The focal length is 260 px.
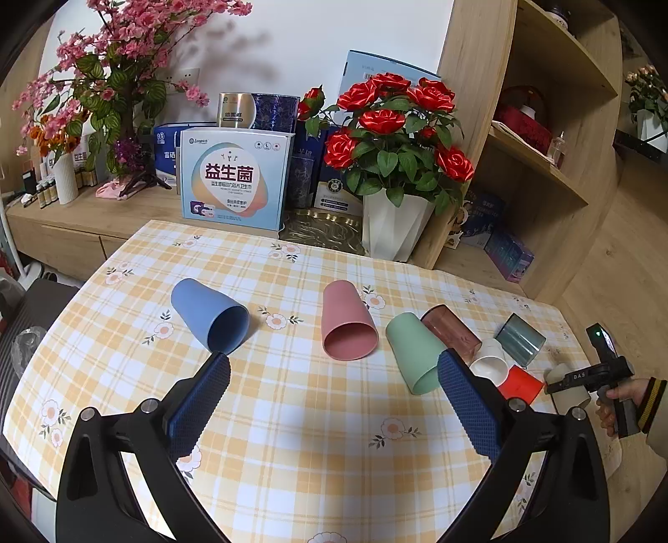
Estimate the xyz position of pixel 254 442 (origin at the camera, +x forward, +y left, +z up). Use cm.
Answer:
(22.2, 8.2, -17.3)

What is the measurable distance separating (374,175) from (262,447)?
463mm

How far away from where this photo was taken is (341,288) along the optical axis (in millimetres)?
366

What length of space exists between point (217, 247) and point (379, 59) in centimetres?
63.9

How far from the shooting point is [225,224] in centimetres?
59.6

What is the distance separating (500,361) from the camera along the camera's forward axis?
0.999 feet

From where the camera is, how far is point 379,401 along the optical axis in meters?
0.293

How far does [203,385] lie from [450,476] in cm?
30.5

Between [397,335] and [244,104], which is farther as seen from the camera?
[244,104]

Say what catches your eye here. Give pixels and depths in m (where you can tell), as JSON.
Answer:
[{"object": "boxed product", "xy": [236, 180], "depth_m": 0.535}, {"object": "wooden sideboard", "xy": [75, 217]}]

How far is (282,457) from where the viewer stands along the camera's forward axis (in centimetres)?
21.6

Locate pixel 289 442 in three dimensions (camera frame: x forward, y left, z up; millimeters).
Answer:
(231, 45, -175)

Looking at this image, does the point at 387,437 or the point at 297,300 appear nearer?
the point at 387,437

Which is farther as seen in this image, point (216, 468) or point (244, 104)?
point (244, 104)

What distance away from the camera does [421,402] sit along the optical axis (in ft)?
0.981

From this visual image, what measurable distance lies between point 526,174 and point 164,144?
1.259 metres

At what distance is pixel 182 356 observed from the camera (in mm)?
277

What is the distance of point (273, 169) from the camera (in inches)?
20.57
